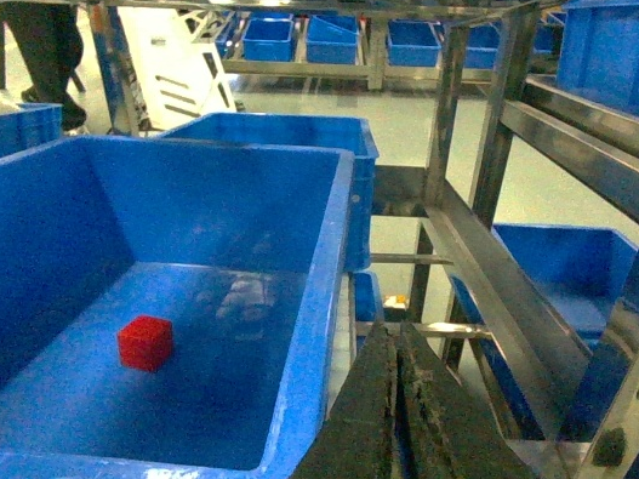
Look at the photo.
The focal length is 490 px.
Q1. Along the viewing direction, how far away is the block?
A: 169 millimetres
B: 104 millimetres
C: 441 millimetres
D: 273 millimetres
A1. C: 441 millimetres

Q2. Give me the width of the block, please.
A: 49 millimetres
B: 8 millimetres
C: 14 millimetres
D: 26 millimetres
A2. A: 49 millimetres

